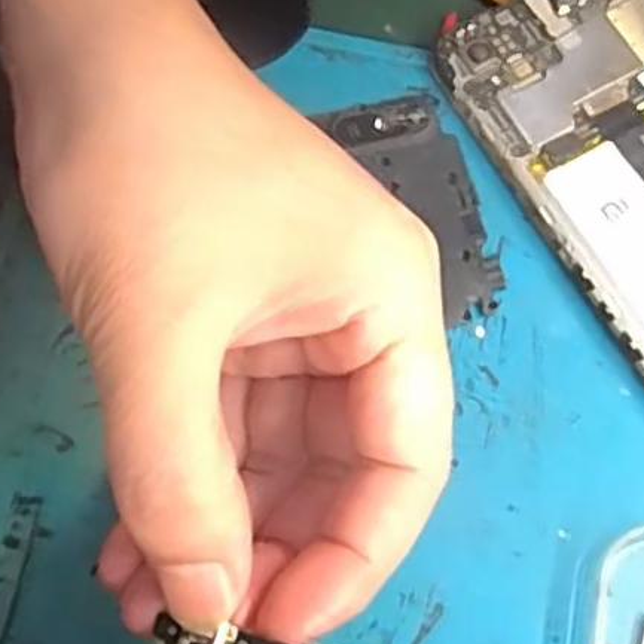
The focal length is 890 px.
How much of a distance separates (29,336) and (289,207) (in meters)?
0.096

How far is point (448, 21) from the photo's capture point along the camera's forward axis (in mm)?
258

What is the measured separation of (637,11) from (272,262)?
6.01 inches

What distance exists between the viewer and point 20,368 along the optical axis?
0.753 ft

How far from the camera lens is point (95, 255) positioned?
157mm

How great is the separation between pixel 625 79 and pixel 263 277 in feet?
0.445

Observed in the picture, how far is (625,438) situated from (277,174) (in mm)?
116

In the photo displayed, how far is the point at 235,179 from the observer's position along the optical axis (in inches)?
6.49

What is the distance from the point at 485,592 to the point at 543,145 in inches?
4.55

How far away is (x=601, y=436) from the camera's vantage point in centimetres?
22.4

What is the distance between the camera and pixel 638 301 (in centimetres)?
22.5

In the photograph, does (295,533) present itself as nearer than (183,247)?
No

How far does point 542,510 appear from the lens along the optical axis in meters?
0.221

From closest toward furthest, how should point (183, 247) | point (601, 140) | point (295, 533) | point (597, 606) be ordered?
point (183, 247)
point (295, 533)
point (597, 606)
point (601, 140)

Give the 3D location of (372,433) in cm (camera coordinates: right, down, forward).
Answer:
(1.0, 2.2, 17.7)

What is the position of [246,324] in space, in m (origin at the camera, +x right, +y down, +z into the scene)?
(-0.014, 0.000, 0.172)

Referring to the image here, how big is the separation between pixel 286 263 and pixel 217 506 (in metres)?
0.045

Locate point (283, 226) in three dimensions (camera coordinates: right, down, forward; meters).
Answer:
(-0.007, -0.018, 0.167)

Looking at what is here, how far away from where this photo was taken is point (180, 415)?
0.521ft

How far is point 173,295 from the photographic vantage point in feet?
0.517

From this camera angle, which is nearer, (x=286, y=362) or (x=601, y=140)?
(x=286, y=362)

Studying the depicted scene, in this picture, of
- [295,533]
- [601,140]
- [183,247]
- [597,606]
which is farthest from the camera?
[601,140]
